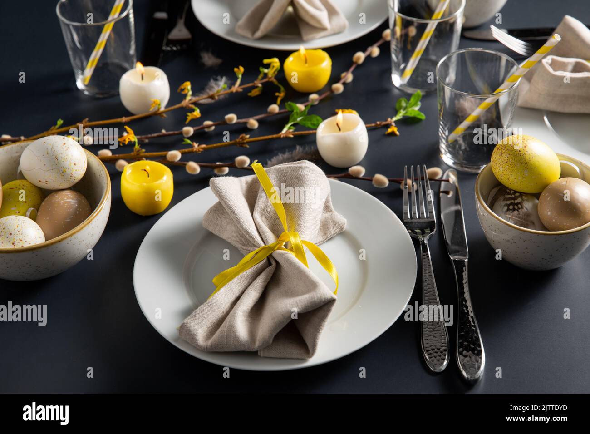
What gripper opening do I need for the clear drinking glass at pixel (466, 98)? Reply in plain English. Somewhere near 0.081 m.
Can you estimate how long the white dinner plate at pixel (360, 286) is? Reply in plain English. 0.257 m or so.
The silver fork at pixel (430, 294) — how long is it? Reply in plain English. It's 0.184 m long.
Find the distance between the clear drinking glass at pixel (466, 98) and the camera. Reply in plain English. I'd say 0.916 m.
